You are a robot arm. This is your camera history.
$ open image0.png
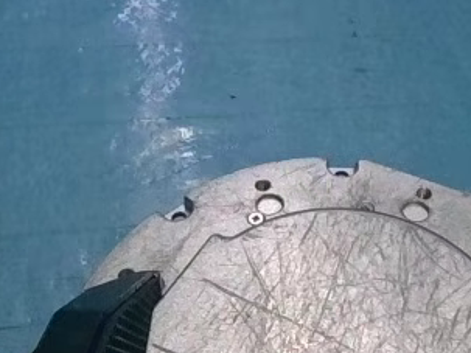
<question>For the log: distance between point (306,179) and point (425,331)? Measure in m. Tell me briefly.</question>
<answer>~0.038 m</answer>
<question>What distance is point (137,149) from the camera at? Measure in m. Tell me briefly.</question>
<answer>Estimated at 0.171 m.</answer>
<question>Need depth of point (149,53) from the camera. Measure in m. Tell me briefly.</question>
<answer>Depth: 0.196 m.</answer>
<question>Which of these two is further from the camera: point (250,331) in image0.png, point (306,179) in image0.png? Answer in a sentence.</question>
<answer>Point (306,179) in image0.png is farther.</answer>
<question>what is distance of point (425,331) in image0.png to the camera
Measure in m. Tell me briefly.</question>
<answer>Roughly 0.089 m.</answer>
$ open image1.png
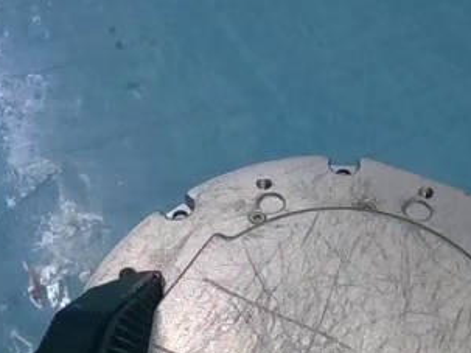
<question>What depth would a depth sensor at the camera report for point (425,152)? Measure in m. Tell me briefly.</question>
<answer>Depth: 0.162 m.</answer>
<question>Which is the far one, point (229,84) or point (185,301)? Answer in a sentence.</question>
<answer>Point (229,84) is farther.</answer>
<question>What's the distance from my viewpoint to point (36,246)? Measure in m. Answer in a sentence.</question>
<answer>That's 0.146 m.</answer>
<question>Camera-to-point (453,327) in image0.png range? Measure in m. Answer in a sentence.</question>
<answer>That's 0.089 m.</answer>
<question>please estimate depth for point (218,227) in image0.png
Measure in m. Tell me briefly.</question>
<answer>Roughly 0.108 m from the viewpoint.</answer>
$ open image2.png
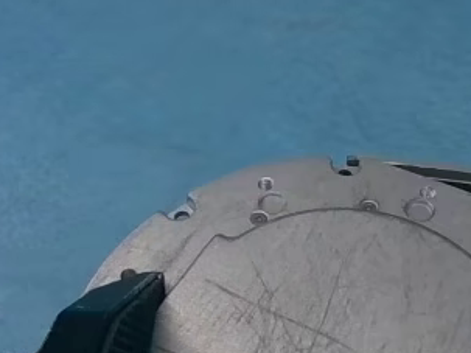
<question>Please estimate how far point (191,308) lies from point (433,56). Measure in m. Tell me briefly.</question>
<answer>About 0.111 m apart.</answer>
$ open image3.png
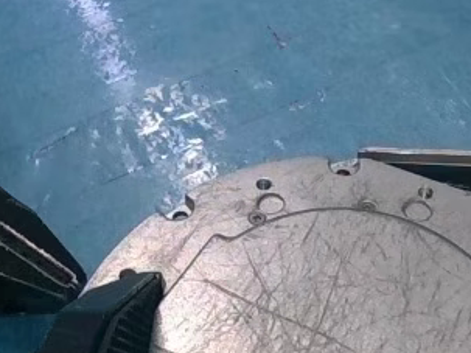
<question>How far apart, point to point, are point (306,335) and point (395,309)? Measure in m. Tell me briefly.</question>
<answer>Roughly 0.014 m in a straight line.</answer>
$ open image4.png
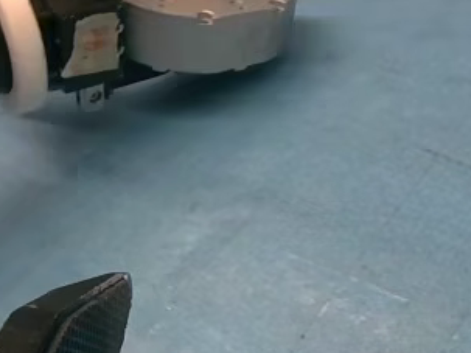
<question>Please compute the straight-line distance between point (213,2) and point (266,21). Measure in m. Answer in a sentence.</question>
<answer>That's roughly 0.026 m.</answer>
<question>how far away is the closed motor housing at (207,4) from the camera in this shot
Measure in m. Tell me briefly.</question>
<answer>Looks like 0.265 m.</answer>
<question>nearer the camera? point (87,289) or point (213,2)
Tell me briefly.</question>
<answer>Point (87,289), I think.</answer>
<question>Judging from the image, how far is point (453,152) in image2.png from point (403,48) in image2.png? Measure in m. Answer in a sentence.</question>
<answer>The distance is about 0.039 m.</answer>
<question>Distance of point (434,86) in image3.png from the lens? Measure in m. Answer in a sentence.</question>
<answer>It's 0.186 m away.</answer>
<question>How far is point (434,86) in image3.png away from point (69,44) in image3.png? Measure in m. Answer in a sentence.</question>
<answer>That's roughly 0.122 m.</answer>
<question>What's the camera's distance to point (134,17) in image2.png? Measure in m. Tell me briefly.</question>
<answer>About 0.196 m.</answer>
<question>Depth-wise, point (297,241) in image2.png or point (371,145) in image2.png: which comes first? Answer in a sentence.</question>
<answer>Point (297,241) in image2.png sits closer.</answer>
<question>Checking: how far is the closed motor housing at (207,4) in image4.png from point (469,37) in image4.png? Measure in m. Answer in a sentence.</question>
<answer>I get 0.140 m.</answer>
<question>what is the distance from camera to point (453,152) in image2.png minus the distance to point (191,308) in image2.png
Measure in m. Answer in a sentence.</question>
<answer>I'd say 0.054 m.</answer>
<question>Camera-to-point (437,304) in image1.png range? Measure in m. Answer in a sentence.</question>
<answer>Its depth is about 0.092 m.</answer>
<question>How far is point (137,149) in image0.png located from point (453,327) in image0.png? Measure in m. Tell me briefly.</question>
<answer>Straight line: 0.105 m.</answer>
